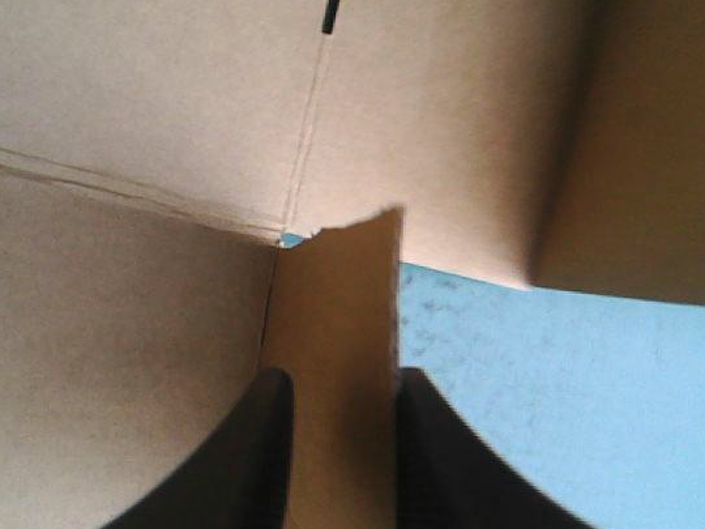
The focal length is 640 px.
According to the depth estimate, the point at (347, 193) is 20.5 centimeters from the camera.
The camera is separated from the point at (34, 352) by 15.6 centimeters.
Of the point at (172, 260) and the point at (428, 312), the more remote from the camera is the point at (428, 312).
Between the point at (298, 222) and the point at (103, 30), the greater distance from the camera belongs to the point at (298, 222).
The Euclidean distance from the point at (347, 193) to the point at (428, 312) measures 5.6 centimeters.
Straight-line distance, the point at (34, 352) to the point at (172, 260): 4.0 centimeters.
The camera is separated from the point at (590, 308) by 28.8 centimeters.
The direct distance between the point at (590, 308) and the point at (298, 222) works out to 15.6 centimeters.
